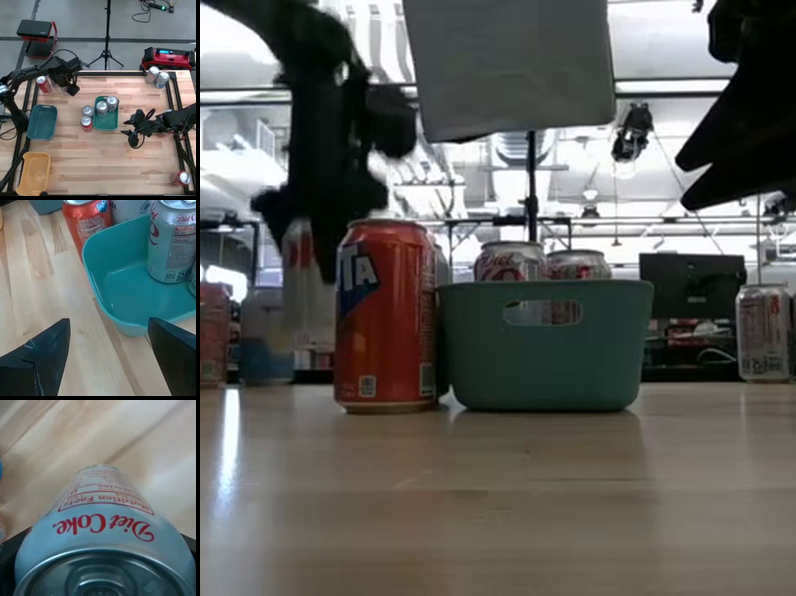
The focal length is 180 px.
(1) Check whether the Diet Coke can near [104, 536] sits less than 130 millimetres away from the jaw tips. Yes or no?
Solution: Yes.
